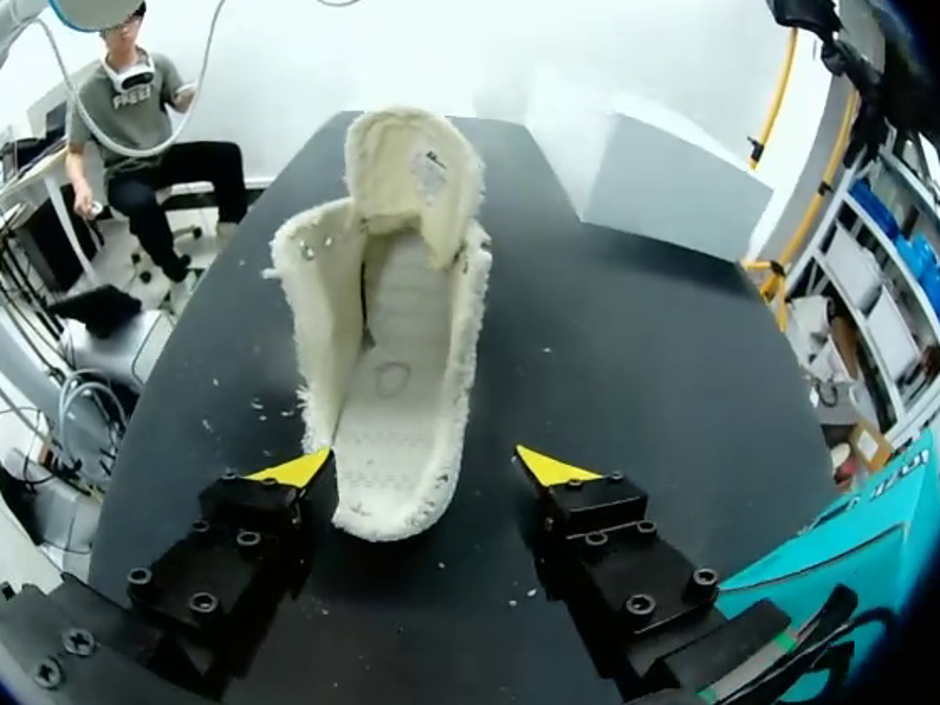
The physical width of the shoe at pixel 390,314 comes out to 3 in.
